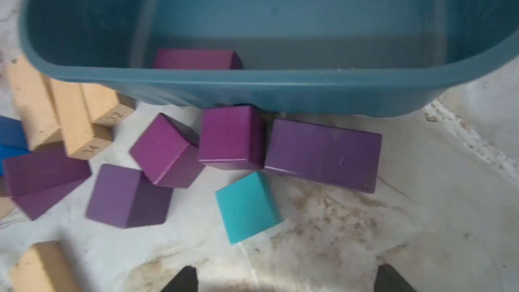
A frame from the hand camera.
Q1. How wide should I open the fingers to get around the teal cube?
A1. 3.1 cm

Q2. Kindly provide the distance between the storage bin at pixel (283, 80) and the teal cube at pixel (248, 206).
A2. Approximately 7.0 cm.

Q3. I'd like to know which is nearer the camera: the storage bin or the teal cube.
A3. The storage bin is closest.

